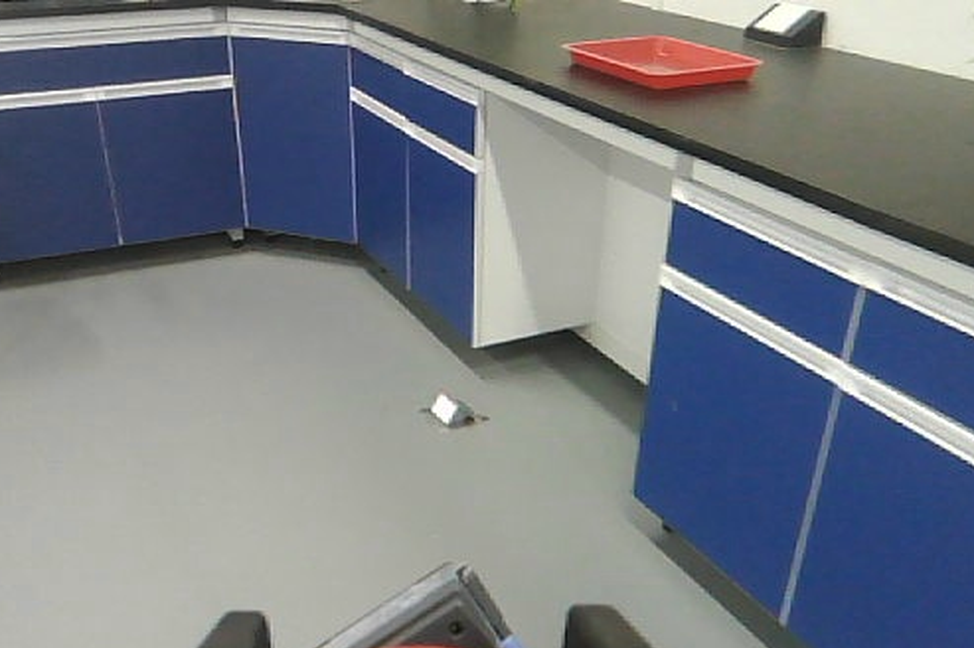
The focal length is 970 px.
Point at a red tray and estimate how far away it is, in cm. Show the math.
Location: (708, 68)
Edge pixels: (575, 62), (759, 62)
Span in pixels = 759 - 575 = 184 px
Actual span: about 34.7 cm
Depth = focal length * actual span / span in pixels = 970 * 34.7 / 184 = 182.9 cm
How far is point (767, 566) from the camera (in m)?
1.54
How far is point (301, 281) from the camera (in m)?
2.94
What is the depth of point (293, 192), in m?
3.00
